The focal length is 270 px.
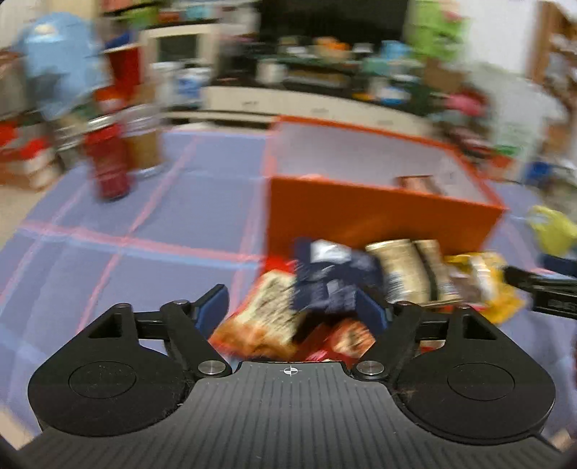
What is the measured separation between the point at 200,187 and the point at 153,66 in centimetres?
150.7

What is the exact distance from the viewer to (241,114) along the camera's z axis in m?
1.473

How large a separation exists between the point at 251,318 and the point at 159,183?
10.91 inches

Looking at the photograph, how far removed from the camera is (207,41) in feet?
4.177

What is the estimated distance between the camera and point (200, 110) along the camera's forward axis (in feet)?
4.792

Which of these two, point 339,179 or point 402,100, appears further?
point 402,100

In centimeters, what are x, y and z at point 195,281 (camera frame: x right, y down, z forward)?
(-9.9, 5.6, 25.3)

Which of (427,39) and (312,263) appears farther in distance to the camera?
(427,39)

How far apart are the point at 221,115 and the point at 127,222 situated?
4.453 feet

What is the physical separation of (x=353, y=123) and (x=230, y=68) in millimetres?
858

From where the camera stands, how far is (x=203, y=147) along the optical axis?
47.3cm

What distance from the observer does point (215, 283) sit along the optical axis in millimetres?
256

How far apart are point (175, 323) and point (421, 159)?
0.413 metres

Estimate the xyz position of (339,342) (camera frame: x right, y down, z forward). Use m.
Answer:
(0.031, 0.080, 0.171)

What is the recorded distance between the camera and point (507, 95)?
1.260 metres

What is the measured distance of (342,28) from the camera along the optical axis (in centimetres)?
136.2

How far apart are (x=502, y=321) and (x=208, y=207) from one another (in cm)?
41.2

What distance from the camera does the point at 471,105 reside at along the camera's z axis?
1.258 meters

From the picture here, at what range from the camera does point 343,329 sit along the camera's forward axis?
7.04 inches

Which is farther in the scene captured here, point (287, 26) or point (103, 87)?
point (287, 26)

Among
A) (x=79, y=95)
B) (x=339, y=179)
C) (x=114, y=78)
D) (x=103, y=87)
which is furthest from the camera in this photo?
(x=114, y=78)

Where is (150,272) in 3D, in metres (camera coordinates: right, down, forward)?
(-0.151, 0.049, 0.252)

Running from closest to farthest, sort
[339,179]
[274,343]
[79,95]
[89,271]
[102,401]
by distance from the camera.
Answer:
1. [102,401]
2. [274,343]
3. [89,271]
4. [339,179]
5. [79,95]
